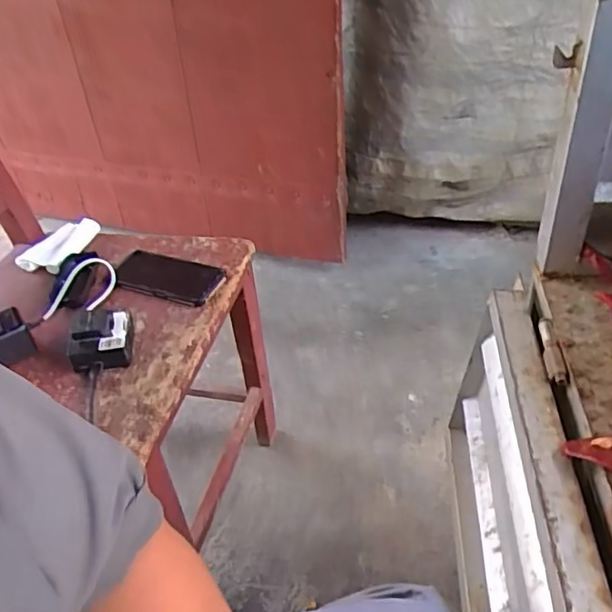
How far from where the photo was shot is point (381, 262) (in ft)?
6.69

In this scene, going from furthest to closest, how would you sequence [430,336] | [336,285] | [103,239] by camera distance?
[336,285] → [430,336] → [103,239]

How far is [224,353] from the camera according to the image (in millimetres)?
1588

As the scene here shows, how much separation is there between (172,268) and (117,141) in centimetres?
96.7

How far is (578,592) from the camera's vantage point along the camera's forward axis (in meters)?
0.44

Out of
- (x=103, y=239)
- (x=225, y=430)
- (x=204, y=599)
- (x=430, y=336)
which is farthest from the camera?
(x=430, y=336)

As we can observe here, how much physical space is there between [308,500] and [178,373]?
54.1 cm

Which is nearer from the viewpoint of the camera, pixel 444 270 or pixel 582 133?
pixel 582 133

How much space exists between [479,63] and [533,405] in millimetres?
1526

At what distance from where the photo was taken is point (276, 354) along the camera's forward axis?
1.50 m

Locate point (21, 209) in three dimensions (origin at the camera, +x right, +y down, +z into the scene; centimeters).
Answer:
(-46.6, -15.7, 95.7)

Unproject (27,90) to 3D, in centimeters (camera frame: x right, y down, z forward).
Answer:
(-76.6, -59.3, 161.0)

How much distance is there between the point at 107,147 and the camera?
1.76 meters

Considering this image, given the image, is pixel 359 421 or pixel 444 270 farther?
pixel 444 270

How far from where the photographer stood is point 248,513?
3.719ft

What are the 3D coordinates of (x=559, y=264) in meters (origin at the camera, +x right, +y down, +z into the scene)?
(0.317, -0.052, 0.731)

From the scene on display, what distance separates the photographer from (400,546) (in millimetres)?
1040

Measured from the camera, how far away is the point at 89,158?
5.958 feet

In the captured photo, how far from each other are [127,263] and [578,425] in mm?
699

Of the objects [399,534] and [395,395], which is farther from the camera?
[395,395]

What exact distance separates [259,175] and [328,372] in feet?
2.17

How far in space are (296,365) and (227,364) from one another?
19.7cm

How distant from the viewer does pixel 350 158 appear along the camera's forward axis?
1866 mm
